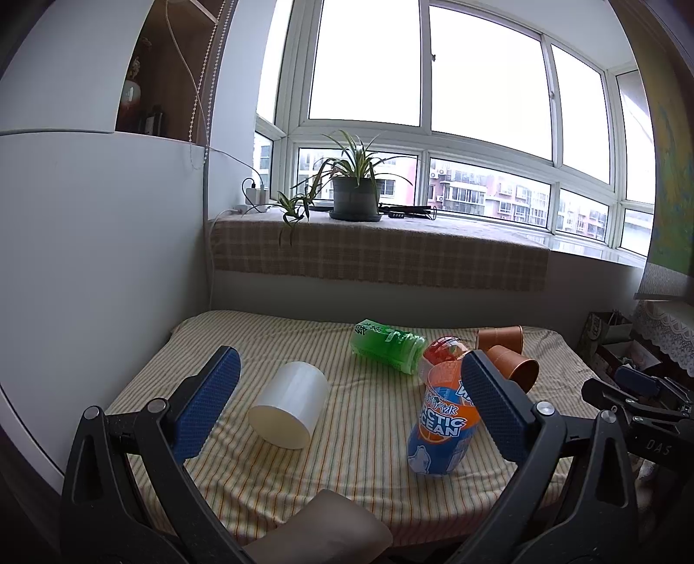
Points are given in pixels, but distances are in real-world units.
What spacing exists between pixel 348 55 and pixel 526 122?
1117mm

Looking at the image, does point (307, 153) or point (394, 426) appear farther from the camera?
point (307, 153)

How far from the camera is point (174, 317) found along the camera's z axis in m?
0.52

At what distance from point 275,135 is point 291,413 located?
1.22 meters

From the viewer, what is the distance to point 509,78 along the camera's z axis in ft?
3.53

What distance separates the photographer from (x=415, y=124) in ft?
3.98

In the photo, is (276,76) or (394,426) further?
(276,76)

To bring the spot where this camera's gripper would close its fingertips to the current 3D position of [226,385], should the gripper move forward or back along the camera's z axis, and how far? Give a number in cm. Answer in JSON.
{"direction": "back", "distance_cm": 3.7}

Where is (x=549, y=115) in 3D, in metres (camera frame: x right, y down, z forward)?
(1.297, -1.025, 1.117)

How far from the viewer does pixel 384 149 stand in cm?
125.9

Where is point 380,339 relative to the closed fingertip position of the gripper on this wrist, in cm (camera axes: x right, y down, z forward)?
(5.1, 6.6, 28.0)

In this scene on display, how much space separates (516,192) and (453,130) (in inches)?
20.67

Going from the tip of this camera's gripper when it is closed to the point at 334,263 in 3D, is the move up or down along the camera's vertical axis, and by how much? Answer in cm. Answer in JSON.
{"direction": "up", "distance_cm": 6.1}

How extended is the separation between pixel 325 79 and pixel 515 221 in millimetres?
1348

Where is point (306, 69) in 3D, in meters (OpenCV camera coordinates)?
(-0.221, -1.085, 1.098)

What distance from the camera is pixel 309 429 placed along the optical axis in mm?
243

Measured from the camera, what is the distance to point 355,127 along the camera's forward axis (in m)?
1.22

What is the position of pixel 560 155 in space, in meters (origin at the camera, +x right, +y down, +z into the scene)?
(1.321, -0.746, 1.148)

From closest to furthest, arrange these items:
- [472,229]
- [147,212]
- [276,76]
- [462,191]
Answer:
1. [147,212]
2. [472,229]
3. [276,76]
4. [462,191]

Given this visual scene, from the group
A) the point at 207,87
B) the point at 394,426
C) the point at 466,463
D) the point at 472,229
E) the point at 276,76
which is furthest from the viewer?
the point at 276,76

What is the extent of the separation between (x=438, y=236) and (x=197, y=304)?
0.63 meters

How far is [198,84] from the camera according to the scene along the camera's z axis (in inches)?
18.48

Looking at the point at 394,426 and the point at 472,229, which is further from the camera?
the point at 472,229

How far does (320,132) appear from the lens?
1214 mm

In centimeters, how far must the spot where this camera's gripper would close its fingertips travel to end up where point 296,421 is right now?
16.3

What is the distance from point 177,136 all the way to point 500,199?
5.074ft

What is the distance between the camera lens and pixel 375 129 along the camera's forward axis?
122.1cm
